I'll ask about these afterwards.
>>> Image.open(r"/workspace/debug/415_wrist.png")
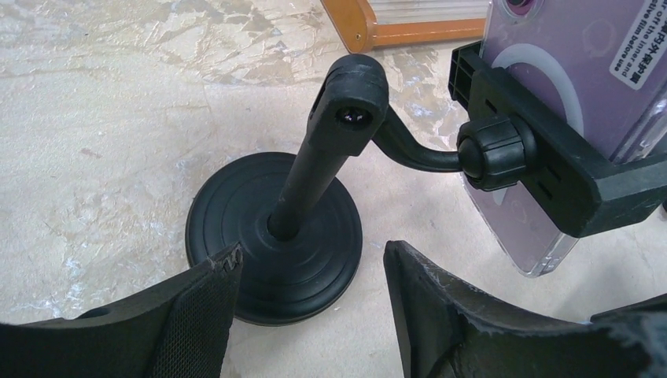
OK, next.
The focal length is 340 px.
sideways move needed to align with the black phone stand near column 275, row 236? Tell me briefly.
1.2 inches left, more or less.
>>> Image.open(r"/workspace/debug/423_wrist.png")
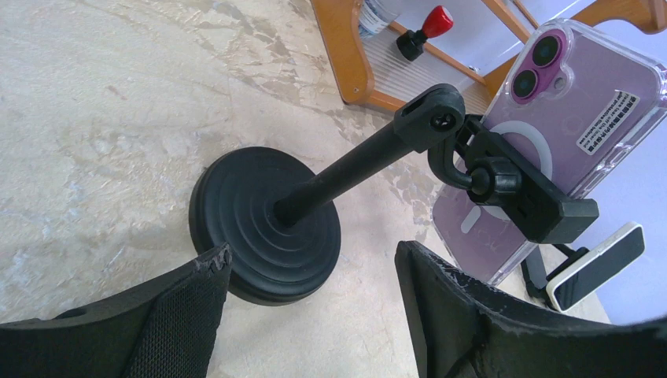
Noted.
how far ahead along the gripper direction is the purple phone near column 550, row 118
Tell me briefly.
Around 2.3 inches to go.
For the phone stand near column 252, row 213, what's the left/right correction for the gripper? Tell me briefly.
1.8 inches left, approximately.
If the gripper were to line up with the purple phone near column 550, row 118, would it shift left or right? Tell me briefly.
Hmm, right.
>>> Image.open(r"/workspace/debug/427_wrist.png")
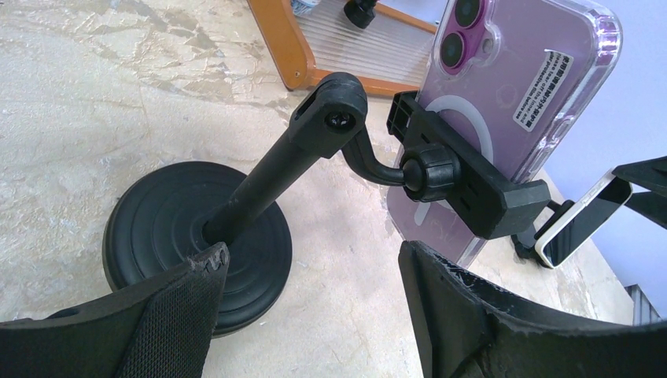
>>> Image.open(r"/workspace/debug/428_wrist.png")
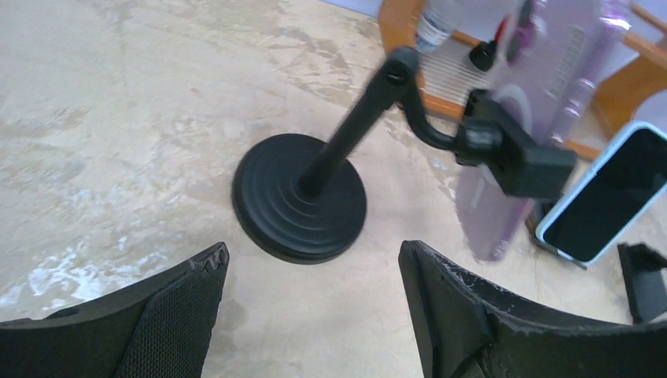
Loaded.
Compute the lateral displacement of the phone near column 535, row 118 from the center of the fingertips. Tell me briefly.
About 4.0 inches right, I think.
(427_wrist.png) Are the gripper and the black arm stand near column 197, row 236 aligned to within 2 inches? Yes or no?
no
